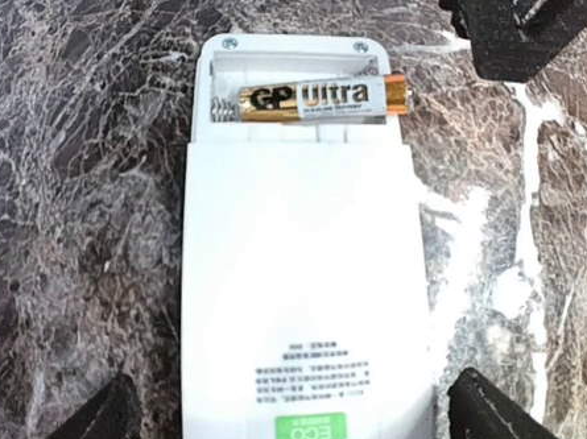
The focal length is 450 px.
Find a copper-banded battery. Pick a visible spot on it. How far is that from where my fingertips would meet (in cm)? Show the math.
Where the fingertips would meet: pixel (297, 399), depth ≈ 9.2 cm
Copper-banded battery: pixel (355, 95), depth ≈ 10.7 cm
Ahead = object depth - fingertip depth = 10.7 - 9.2 = 1.5 cm
Right of the fingertips ≈ 1.4 cm
Down from the fingertips ≈ -6.9 cm
Distance = sqrt(ahead^2 + right^2 + down^2) = sqrt(1.5^2 + 1.4^2 + (-6.9)^2) = 7.2 cm
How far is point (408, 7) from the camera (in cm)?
14.8
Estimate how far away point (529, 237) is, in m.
0.119
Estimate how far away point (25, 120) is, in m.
0.121
